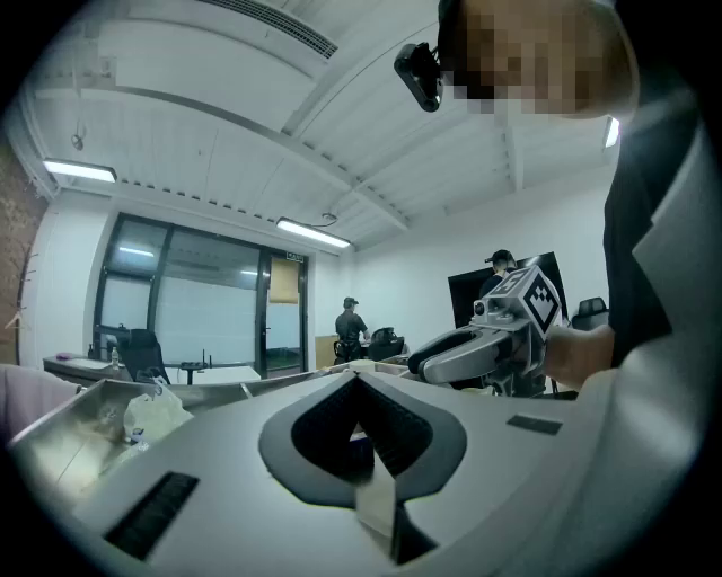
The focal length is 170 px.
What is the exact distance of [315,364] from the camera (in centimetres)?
286.7

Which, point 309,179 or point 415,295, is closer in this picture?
point 309,179

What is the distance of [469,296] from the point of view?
6.685 feet

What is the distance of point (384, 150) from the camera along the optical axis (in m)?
1.52

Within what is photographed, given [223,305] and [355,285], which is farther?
[355,285]

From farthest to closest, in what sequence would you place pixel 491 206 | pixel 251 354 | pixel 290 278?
pixel 290 278
pixel 251 354
pixel 491 206

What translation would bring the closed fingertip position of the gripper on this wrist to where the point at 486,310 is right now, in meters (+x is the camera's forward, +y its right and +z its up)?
(0.077, 0.152, 0.025)

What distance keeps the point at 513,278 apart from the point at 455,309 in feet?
7.39

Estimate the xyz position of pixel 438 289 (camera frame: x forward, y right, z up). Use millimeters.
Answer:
(2477, 1184, -8)

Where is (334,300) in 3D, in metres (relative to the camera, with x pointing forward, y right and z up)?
(3.414, -0.539, -0.240)

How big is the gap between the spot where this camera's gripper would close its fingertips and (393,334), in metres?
1.66

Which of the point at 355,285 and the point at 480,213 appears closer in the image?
the point at 480,213

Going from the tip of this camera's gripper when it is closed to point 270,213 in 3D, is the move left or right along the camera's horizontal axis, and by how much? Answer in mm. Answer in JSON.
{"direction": "left", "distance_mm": 1473}

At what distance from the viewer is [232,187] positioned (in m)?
1.74

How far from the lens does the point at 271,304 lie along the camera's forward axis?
9.052 ft

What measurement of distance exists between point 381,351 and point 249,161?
2.49 metres

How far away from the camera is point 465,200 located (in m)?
2.31

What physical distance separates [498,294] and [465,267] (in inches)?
98.46

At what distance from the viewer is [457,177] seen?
184.8 cm

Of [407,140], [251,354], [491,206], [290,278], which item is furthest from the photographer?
[290,278]

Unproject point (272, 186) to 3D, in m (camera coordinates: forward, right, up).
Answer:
(1.873, -1.151, 1.332)

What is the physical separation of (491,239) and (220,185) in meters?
3.78

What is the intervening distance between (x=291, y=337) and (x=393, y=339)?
207.5 centimetres

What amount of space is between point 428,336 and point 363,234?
89.86 inches

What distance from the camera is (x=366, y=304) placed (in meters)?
3.31

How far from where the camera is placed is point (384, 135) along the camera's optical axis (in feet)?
4.41

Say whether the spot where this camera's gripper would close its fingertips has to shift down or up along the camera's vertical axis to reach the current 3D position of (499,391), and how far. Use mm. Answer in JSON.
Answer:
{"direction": "down", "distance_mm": 63}
